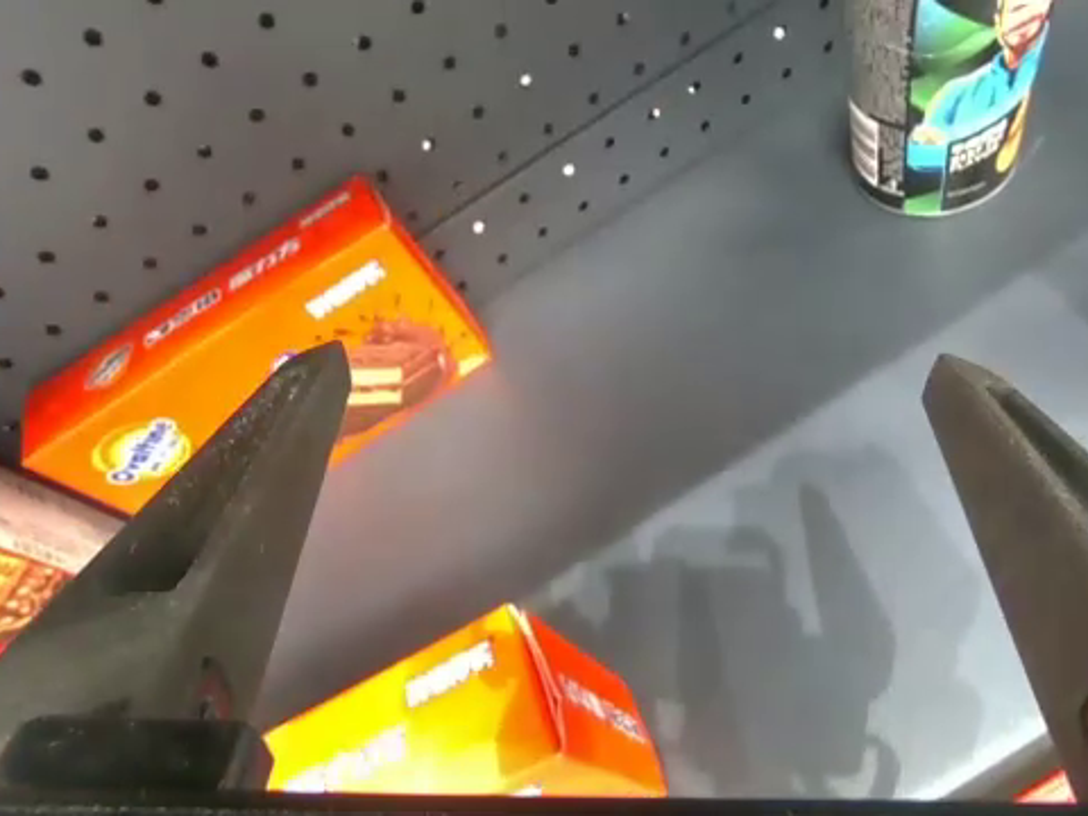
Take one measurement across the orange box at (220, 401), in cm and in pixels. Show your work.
Physical span ≈ 17.4 cm
Endpoints: (82, 493), (430, 263)
Apparent span = √((430 − 82)² + (493 − 263)²) = 417 px
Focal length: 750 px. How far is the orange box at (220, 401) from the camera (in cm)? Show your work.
Distance from the camera = focal length × physical span ÷ apparent span = 750 × 17.4 ÷ 417 = 31.3 cm
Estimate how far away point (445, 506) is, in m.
0.332
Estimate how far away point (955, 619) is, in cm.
24.2
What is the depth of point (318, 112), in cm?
29.2
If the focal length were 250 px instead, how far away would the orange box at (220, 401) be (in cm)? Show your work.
Distance from the camera = focal length × physical span ÷ apparent span = 250 × 17.4 ÷ 417 = 10.4 cm
